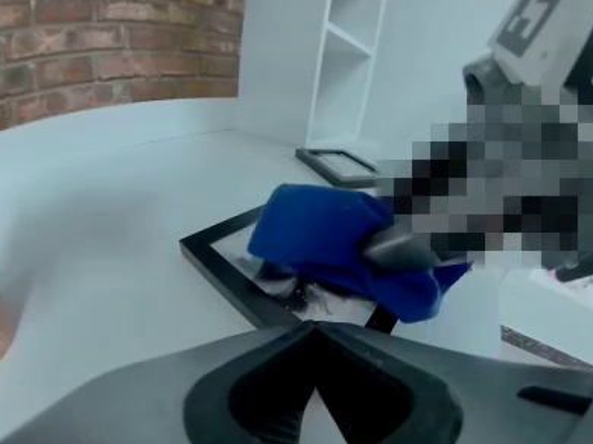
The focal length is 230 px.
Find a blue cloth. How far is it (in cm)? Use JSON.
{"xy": [312, 230], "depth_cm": 14.2}
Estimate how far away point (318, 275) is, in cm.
15.5
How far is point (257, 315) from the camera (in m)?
0.122
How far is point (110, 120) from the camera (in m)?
0.322
